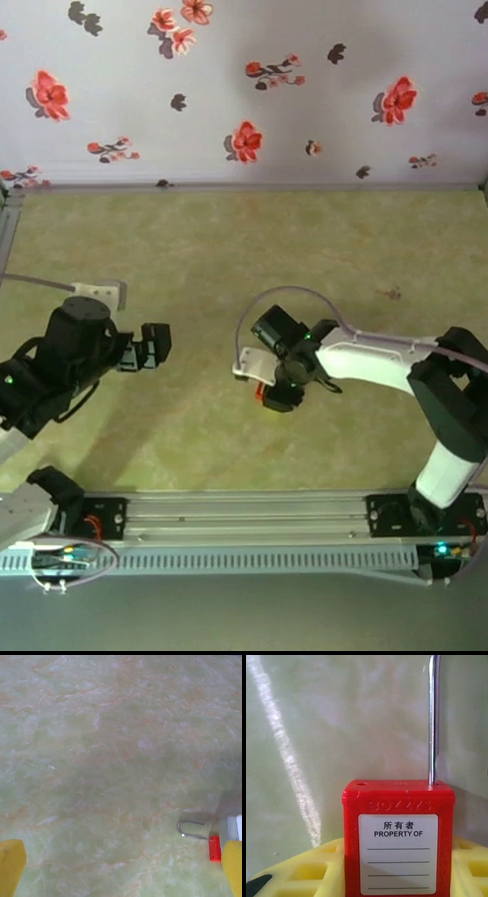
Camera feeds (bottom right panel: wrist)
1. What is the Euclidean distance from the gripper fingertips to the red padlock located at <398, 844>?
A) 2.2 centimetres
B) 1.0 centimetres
A)
